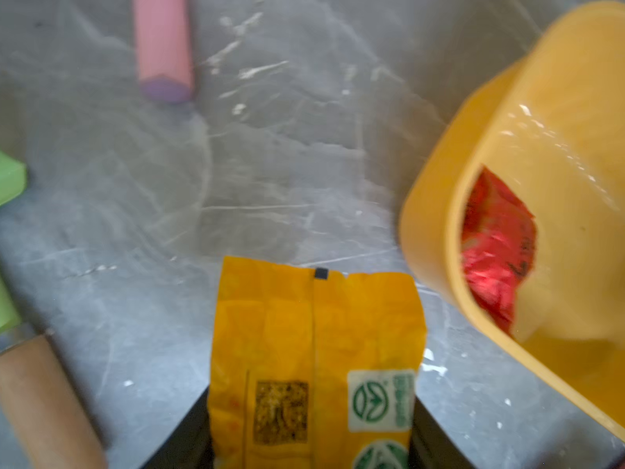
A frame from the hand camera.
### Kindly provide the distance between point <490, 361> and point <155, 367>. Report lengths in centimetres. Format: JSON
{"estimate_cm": 23.4}

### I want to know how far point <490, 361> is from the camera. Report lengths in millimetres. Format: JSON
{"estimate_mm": 205}

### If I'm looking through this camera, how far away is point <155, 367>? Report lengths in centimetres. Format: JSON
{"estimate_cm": 15.6}

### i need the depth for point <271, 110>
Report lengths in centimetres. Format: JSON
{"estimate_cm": 15.9}

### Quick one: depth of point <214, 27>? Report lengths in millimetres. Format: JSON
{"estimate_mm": 149}

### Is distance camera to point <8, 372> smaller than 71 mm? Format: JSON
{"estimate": false}

